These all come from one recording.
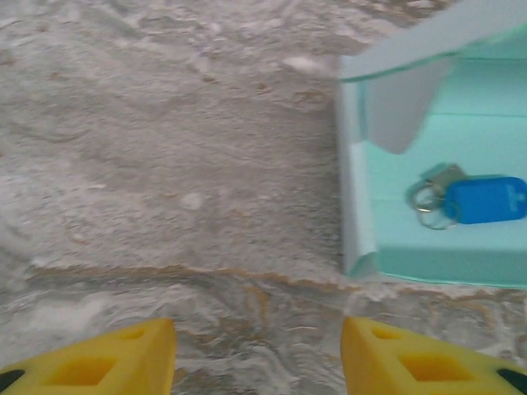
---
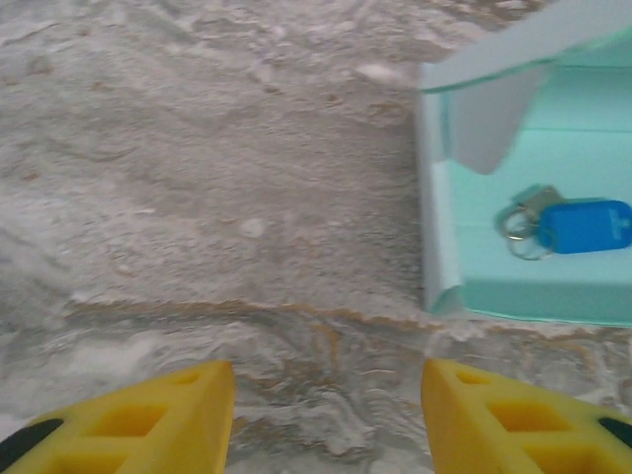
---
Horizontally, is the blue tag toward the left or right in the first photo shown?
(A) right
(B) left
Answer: (A) right
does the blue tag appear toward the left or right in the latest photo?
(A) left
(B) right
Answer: (B) right
